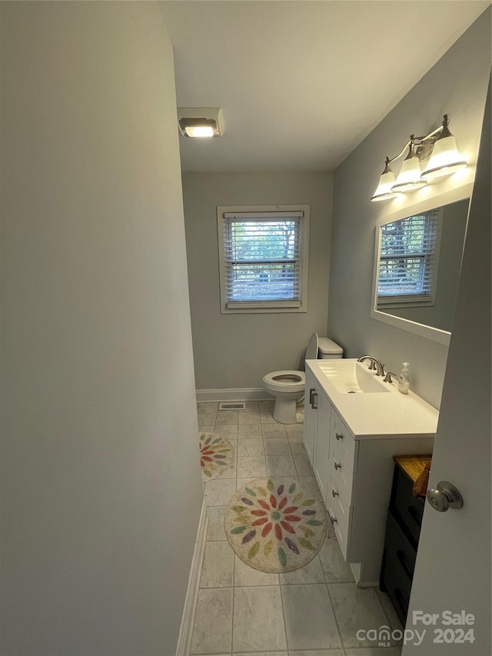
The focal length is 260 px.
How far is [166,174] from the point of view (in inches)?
41.9

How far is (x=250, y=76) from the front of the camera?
1.36 metres

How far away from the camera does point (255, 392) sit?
316 cm

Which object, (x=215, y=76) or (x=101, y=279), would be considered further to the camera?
(x=215, y=76)

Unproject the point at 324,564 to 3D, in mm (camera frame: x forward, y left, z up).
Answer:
(1414, -418, -1269)

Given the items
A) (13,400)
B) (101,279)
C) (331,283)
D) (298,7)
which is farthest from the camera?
(331,283)

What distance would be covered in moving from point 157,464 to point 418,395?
1378 mm

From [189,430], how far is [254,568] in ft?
2.71

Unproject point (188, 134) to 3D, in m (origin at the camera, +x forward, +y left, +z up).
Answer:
(1.78, 0.39, 1.30)

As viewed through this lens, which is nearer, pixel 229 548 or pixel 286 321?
pixel 229 548

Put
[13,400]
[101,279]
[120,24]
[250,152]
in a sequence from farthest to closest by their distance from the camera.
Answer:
[250,152], [120,24], [101,279], [13,400]

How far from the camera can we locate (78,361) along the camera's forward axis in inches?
19.8

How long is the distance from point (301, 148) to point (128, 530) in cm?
260

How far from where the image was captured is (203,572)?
1.39 meters

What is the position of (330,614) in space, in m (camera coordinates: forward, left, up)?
(1.21, -0.39, -1.31)

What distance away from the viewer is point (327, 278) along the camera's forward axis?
290cm

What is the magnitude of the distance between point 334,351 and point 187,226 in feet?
6.37

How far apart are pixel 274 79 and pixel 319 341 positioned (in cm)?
208

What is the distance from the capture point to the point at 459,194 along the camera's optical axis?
1.15 metres

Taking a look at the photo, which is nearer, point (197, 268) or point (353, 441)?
point (353, 441)

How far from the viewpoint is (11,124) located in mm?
365

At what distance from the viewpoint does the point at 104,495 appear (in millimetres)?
574

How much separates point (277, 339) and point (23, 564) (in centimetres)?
274
